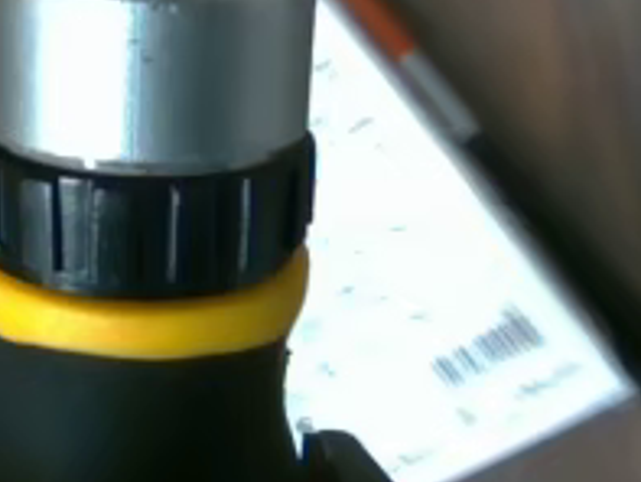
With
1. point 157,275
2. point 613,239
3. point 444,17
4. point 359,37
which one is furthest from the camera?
point 613,239

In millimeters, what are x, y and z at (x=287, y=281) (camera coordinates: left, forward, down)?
(3, 82, 3)

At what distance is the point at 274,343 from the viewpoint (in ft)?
0.271

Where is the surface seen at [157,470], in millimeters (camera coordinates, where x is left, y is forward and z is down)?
(12, 78, 17)

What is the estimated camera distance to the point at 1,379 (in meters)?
0.079

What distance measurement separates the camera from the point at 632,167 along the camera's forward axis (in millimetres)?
276

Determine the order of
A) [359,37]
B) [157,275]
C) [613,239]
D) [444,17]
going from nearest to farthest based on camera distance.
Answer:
1. [157,275]
2. [359,37]
3. [444,17]
4. [613,239]

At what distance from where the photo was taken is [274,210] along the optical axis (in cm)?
7.9

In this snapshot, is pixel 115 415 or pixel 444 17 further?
pixel 444 17

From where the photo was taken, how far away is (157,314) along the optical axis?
0.076 meters

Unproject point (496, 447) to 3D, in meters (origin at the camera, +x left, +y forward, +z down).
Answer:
(-0.039, 0.261, 0.047)

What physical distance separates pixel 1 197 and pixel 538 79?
0.684ft

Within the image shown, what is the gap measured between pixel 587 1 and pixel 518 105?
2.9 centimetres

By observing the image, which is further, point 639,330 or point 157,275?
point 639,330

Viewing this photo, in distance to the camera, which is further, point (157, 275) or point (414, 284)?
point (414, 284)

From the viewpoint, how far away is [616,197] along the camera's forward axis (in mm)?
278

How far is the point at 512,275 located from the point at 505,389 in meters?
0.029

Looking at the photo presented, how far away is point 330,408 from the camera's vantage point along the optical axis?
0.859 ft

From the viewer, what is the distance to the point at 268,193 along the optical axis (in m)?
0.078

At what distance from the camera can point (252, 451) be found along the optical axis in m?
0.082

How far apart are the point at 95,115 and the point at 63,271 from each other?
0.012 meters
